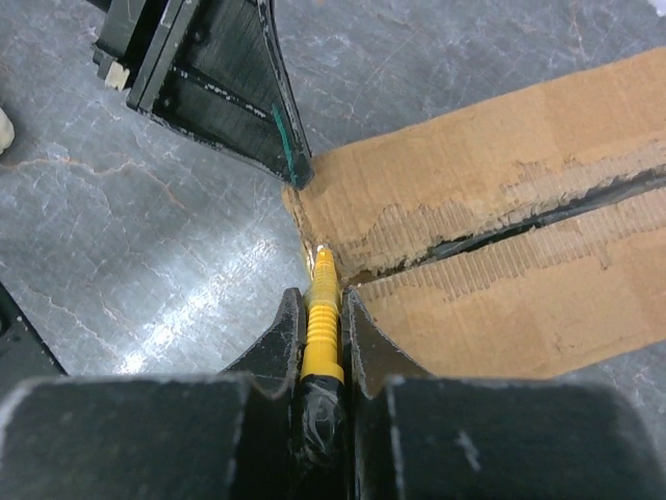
The camera sees the spot at pixel (123, 222) at a depth of 40.2 cm.
The estimated depth of the spot at pixel (426, 398) from the camera is 3.4 cm.
The camera sees the spot at pixel (155, 42) at a depth of 15.6 cm.
The depth of the spot at pixel (357, 195) is 22.1 cm.
